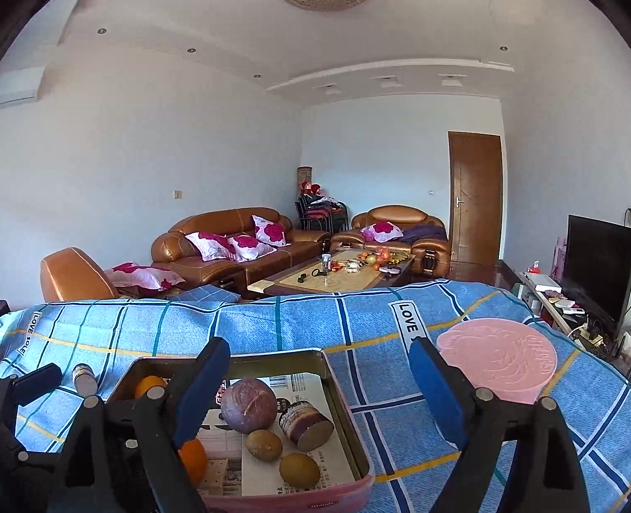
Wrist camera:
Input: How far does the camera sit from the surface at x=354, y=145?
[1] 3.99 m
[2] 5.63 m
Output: 1
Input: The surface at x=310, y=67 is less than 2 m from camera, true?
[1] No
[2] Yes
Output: 1
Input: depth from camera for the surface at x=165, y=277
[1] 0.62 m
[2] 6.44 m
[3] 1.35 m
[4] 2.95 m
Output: 3
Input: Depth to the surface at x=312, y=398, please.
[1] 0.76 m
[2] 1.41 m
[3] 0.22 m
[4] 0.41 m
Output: 3
